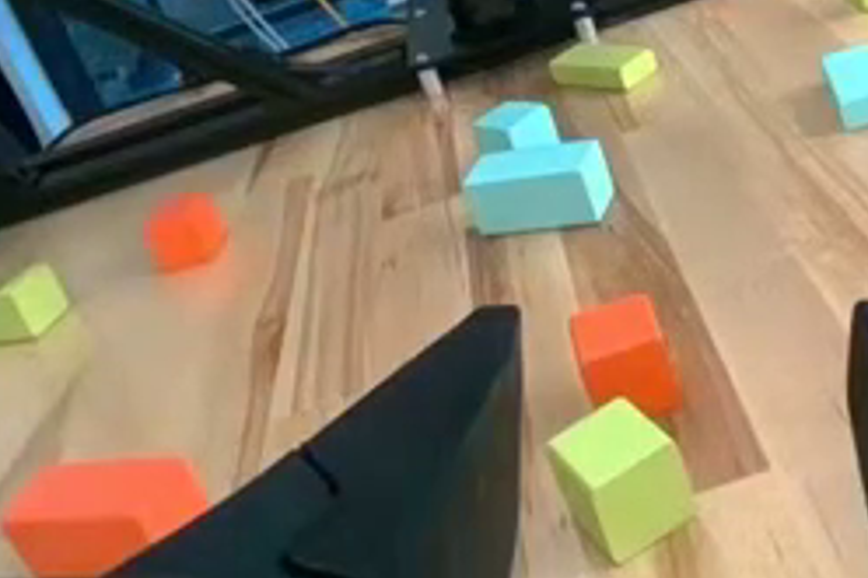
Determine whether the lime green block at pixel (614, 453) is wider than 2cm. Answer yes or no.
Yes
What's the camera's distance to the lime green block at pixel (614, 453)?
33cm
